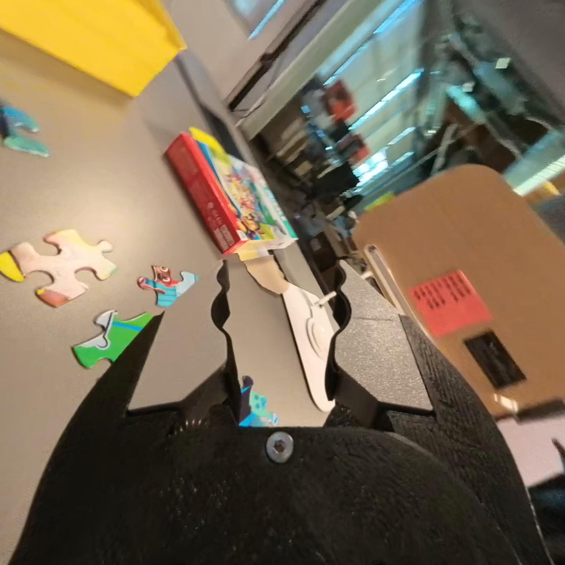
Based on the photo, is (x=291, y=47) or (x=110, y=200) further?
(x=291, y=47)

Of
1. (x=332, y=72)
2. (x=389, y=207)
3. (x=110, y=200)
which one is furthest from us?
(x=332, y=72)

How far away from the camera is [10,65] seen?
219mm

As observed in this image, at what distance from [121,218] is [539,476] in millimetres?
4519

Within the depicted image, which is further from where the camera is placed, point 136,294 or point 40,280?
point 136,294

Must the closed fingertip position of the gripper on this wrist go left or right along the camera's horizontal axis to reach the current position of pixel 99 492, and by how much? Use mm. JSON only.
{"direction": "left", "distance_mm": 36}

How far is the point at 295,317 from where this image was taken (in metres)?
0.412

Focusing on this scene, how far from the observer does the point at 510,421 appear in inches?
114.86

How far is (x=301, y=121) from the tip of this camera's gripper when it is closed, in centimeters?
392.6

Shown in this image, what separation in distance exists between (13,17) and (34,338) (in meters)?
0.314

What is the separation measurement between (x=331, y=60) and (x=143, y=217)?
445.5 centimetres

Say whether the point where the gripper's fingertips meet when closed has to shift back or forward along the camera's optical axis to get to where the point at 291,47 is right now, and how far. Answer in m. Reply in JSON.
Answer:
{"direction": "forward", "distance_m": 2.562}

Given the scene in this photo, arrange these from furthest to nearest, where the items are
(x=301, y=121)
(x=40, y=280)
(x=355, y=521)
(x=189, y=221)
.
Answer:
(x=301, y=121) → (x=189, y=221) → (x=40, y=280) → (x=355, y=521)

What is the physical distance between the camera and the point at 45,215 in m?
0.182

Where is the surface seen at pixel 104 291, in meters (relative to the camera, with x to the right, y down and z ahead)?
(-0.142, 0.007, 0.189)

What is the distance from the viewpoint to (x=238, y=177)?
42.0cm

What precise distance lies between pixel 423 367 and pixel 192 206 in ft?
1.130

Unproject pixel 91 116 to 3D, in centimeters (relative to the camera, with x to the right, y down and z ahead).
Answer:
(-21.7, -18.7, 26.8)

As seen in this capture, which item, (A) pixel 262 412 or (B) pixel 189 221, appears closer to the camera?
(A) pixel 262 412

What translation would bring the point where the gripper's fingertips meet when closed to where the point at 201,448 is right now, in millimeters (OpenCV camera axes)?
(-17, 48, -103)

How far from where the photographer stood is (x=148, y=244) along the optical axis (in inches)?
9.65

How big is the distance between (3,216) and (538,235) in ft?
1.887

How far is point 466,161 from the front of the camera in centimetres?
454.0

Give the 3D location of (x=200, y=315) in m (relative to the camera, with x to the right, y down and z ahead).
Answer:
(-0.032, 0.013, 0.092)

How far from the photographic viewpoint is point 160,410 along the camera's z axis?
0.061m

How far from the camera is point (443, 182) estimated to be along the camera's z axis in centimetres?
38.9

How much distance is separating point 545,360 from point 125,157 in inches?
22.57
